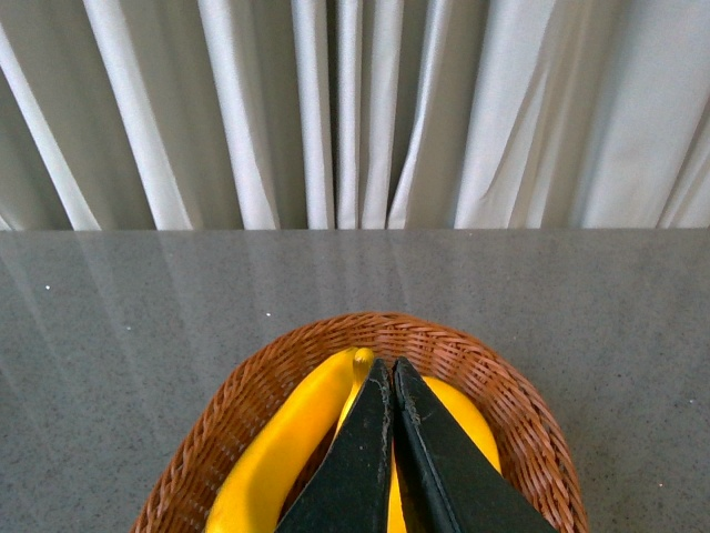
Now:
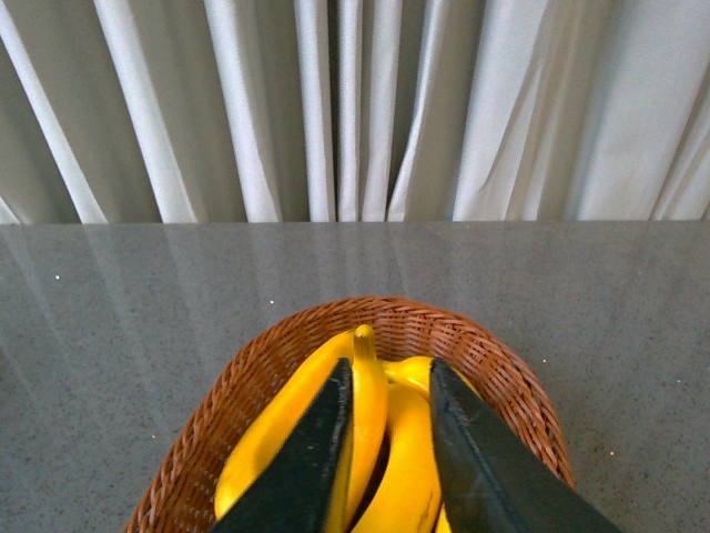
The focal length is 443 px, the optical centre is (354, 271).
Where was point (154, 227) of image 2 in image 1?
[149, 234]
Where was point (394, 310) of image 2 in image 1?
[395, 327]
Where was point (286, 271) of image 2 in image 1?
[284, 281]
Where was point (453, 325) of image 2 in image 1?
[456, 344]
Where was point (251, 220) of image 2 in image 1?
[247, 227]
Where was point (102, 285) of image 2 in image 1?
[93, 296]
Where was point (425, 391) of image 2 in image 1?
hidden
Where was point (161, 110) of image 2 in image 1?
[154, 115]
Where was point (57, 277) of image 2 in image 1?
[47, 287]
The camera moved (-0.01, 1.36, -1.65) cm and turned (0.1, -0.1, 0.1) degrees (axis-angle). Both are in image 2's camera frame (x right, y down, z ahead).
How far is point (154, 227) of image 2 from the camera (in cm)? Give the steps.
Same point in image 1: (149, 234)
Lens distortion: small
Corrected for the turn = (149, 234) rotated by (-0.1, 0.1, -0.1) degrees = (150, 235)
Parallax in y = 235 − 227 = 8 px, too small to triangulate
Depth ≈ 67.7 cm
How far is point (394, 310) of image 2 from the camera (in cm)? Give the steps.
Same point in image 1: (395, 327)
Lens distortion: small
Corrected for the turn = (395, 327) rotated by (-0.1, 0.1, -0.1) degrees = (396, 328)
Parallax in y = 328 − 310 = 18 px
Pixels from centre = 328 − 271 = 57 px
Depth = (focal length × move down − pixels from centre × move ahead) ÷ parallax = (443 × 1.36 − 57 × (-1.65)) ÷ 18 = (602.48 − (-94.05)) ÷ 18 = 696.53 ÷ 18 = 38.7 cm
